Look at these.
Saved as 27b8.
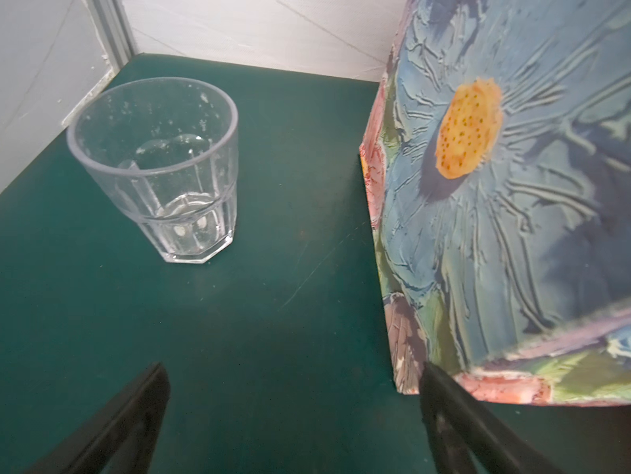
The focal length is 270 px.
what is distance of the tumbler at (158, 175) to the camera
118 millimeters
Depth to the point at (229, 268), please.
187 millimeters
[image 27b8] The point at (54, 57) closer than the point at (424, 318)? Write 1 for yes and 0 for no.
0
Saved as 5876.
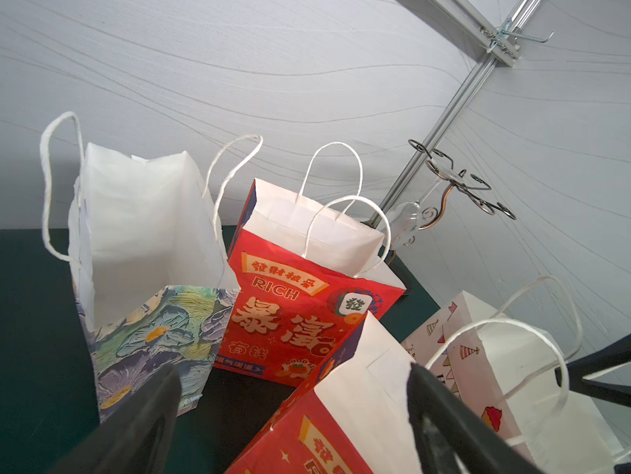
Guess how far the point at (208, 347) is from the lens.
267 millimeters
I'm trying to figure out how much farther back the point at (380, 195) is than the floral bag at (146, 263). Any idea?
578 millimeters
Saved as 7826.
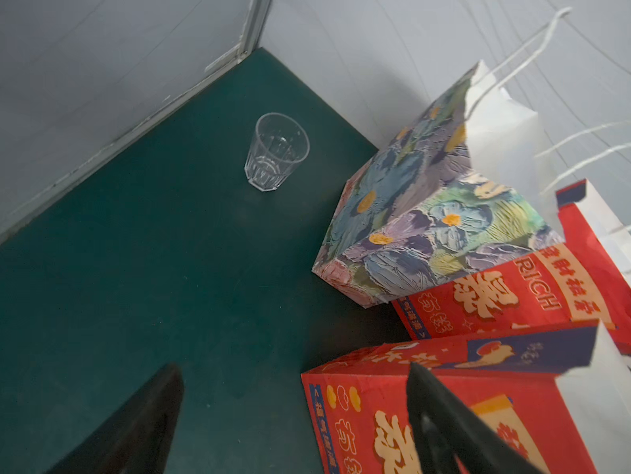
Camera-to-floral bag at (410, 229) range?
288 millimeters
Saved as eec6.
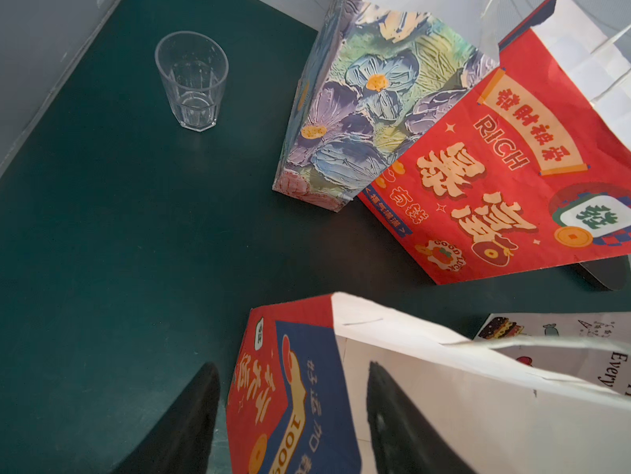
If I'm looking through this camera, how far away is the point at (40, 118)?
306 millimeters
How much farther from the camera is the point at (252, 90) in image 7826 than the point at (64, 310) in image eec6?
236 millimeters
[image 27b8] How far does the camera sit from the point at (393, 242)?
174 millimeters
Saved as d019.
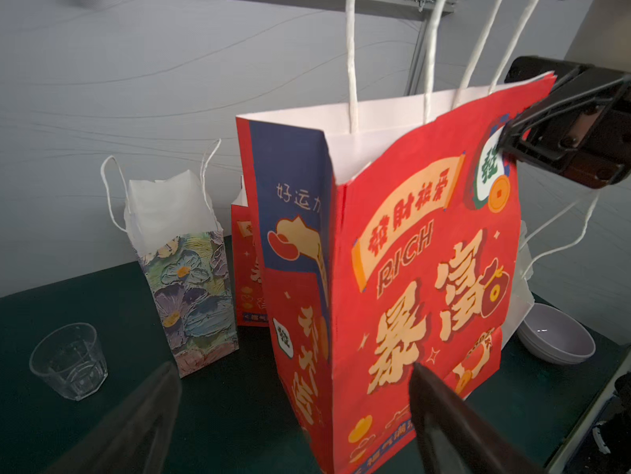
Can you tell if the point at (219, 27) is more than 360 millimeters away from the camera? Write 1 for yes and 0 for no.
1
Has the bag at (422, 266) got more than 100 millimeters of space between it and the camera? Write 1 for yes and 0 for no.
1
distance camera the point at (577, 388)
545 millimeters
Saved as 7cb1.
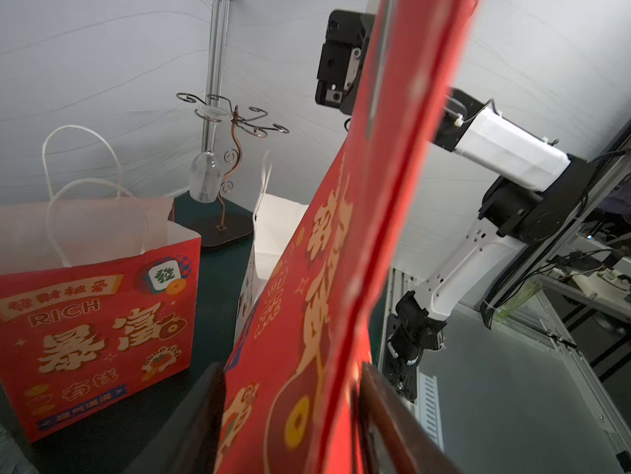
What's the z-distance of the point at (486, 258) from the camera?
489 millimeters
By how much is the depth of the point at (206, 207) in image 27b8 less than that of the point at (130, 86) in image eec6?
203 millimeters
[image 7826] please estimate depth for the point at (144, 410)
71 millimeters
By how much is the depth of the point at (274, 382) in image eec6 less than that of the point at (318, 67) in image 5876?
358 millimeters
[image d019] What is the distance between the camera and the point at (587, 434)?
477 millimeters
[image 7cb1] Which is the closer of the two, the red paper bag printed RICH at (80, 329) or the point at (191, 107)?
the red paper bag printed RICH at (80, 329)
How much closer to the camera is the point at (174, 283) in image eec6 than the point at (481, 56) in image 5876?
414 millimeters
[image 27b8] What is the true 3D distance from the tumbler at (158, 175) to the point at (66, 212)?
146 millimeters
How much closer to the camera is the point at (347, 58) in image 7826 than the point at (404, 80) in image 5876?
116 millimeters
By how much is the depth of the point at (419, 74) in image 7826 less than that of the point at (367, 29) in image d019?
196 millimeters
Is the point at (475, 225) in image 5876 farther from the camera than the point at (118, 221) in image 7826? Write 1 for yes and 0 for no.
1
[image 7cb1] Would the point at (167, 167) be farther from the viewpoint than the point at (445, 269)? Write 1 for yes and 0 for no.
1
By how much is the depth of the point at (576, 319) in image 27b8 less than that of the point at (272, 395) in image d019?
384 millimeters
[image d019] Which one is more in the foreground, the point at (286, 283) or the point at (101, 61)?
the point at (286, 283)
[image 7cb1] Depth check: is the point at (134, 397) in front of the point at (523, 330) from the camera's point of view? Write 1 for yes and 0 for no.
1
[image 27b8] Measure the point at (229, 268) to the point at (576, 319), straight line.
171 millimeters
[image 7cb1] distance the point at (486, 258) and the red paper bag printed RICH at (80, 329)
600 millimeters
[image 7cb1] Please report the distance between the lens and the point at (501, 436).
568 millimeters
